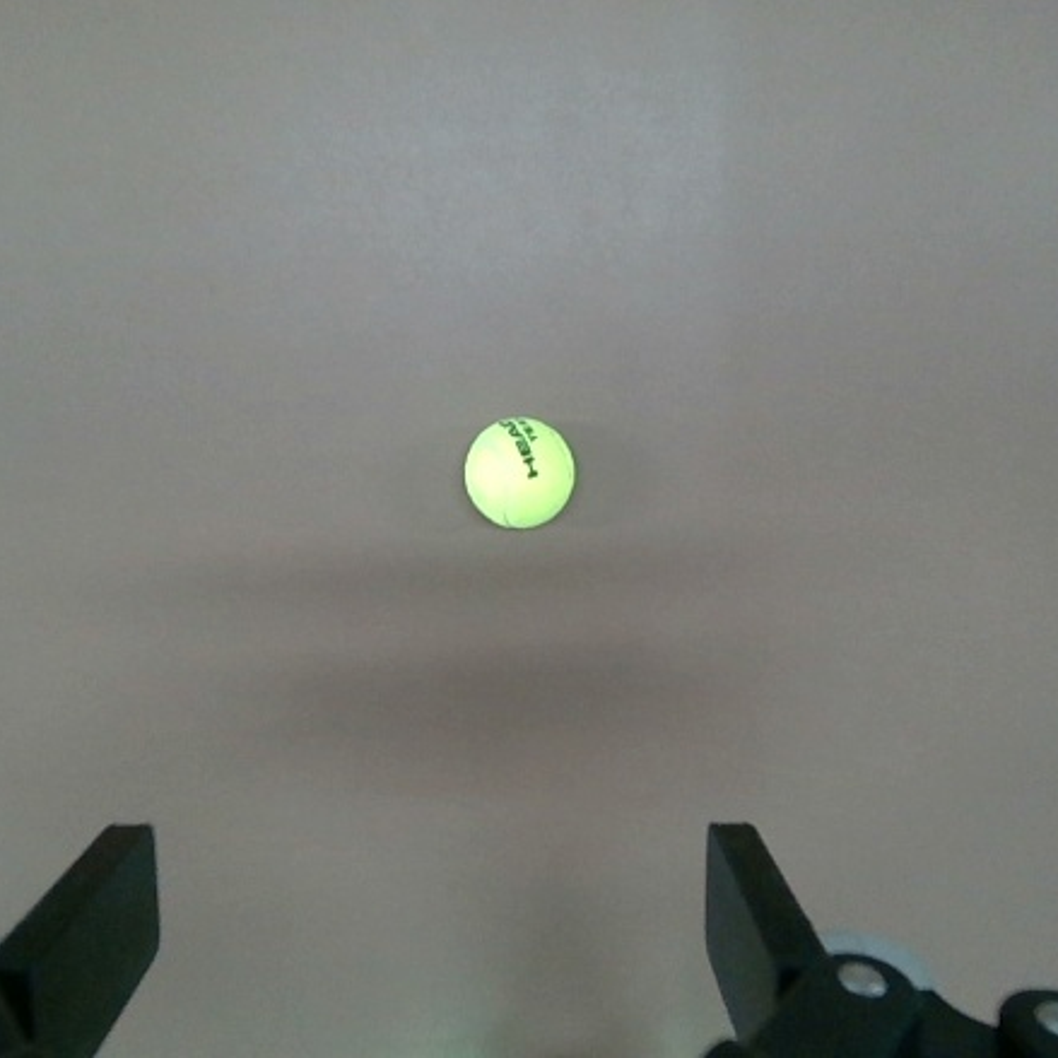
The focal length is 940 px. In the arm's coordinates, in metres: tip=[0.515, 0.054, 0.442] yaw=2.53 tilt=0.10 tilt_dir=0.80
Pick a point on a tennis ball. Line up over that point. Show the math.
Tennis ball: at (521, 456)
Spot straight below the gripper: (487, 473)
Offset right in the image ≈ 0.021 m
Offset up in the image ≈ 0.011 m
Image right, in the arm's axes = (cos(yaw), sin(yaw)) = (cos(2.53), sin(2.53)) = (-0.819, 0.574)
Image up, in the arm's axes = (-sin(yaw), cos(yaw)) = (-0.574, -0.819)
Move = offset right × image right + offset up × image up = 0.021 × (-0.819, 0.574) + 0.011 × (-0.574, -0.819) = (-0.024, 0.003) m
Goal = tip + move = (0.515, 0.054) + (-0.024, 0.003) = (0.491, 0.057) m
Length of the move = √((-0.024)² + 0.003²) = 0.024 m
Lined up already (within 0.02 m)? 0.024 ≥ 0.02, so no
